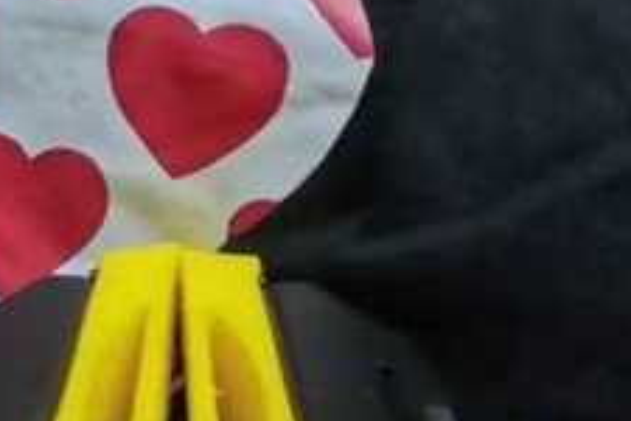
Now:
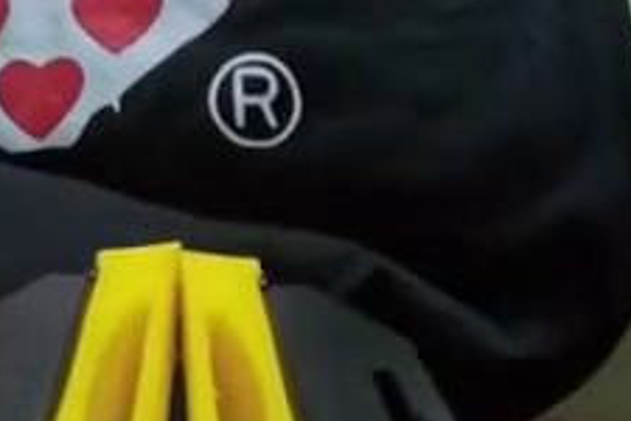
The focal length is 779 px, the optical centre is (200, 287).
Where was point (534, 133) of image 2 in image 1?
out of view
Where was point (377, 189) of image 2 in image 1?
out of view
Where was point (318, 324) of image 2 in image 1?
on the gripper
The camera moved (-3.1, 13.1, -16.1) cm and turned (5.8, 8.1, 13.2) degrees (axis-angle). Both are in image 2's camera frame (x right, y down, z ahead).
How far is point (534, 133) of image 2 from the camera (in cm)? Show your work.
Same point in image 1: out of view, so can't triangulate
Depth by eye ≈ 30.9 cm
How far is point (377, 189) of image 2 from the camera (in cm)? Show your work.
Same point in image 1: out of view, so can't triangulate
Depth by eye ≈ 31.6 cm
